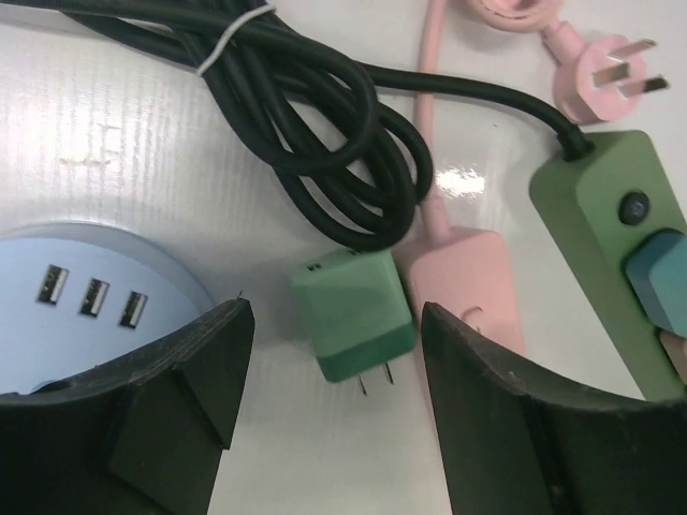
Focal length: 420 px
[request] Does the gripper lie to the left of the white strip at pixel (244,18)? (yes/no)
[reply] no
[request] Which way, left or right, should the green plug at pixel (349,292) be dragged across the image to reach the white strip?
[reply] left
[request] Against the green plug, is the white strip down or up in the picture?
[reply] up
